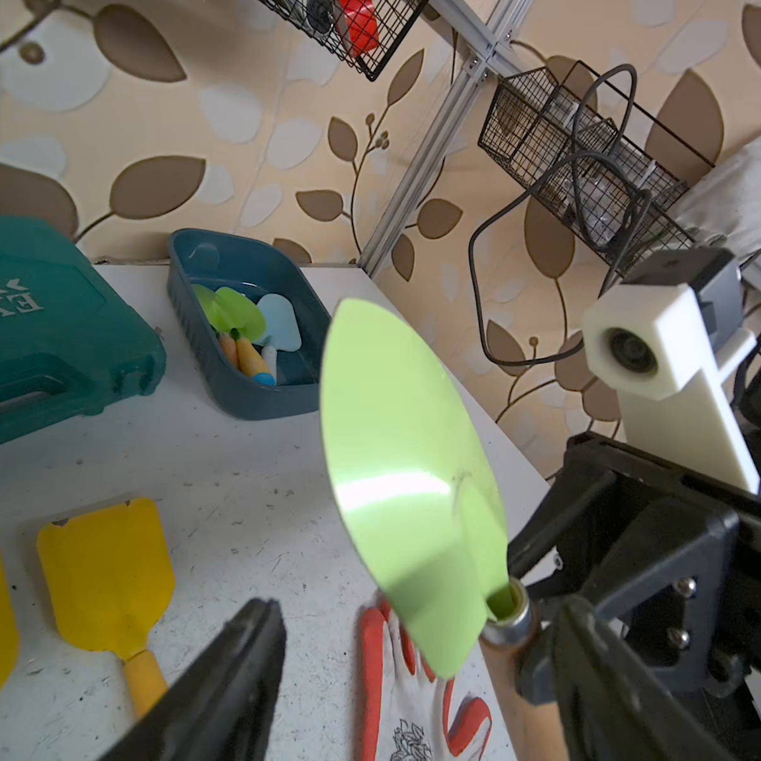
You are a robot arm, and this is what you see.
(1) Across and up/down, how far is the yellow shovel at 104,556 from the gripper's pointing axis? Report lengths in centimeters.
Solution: left 21.6 centimeters, down 14.7 centimeters
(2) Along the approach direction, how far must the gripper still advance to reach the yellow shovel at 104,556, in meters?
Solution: about 0.148 meters
